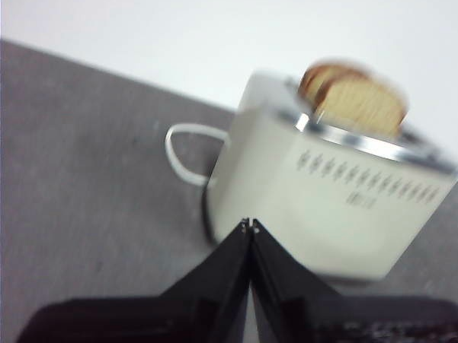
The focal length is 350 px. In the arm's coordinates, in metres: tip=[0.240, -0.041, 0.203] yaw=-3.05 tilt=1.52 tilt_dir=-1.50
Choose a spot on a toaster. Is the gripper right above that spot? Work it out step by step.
Toaster: pixel (344, 198)
Spot straight below the gripper: below the image
Offset right in the image ≈ 0.125 m
Offset up in the image ≈ 0.196 m
Image right, in the arm's axes = (cos(yaw), sin(yaw)) = (cos(-3.05), sin(-3.05)) = (-0.996, -0.091)
Image up, in the arm's axes = (-sin(yaw), cos(yaw)) = (0.091, -0.996)
Move = offset right × image right + offset up × image up = 0.125 × (-0.996, -0.091) + 0.196 × (0.091, -0.996) = (-0.107, -0.207) m
Target = tip + move = (0.240, -0.041) + (-0.107, -0.207) = (0.133, -0.248) m
Length of the move = √((-0.107)² + (-0.207)²) = 0.233 m
Lined up (within 0.02 m)? 0.233 ≥ 0.02, so no
